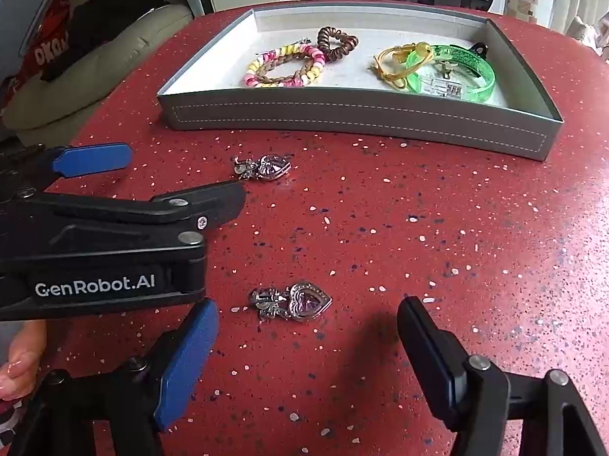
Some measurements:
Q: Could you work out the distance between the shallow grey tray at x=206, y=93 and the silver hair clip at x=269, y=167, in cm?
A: 7.2 cm
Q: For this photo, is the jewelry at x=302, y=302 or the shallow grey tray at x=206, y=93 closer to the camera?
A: The jewelry
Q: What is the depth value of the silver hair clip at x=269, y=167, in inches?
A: 7.0 in
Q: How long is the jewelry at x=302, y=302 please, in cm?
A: 3.3 cm
